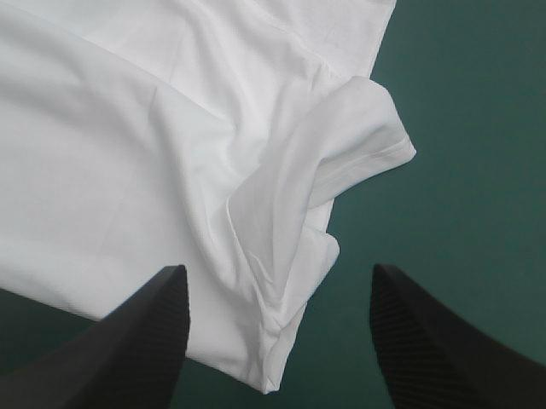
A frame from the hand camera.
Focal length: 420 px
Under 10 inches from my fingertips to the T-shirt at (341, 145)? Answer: Yes.
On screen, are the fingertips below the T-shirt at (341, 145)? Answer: Yes.
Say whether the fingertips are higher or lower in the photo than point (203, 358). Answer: Higher.
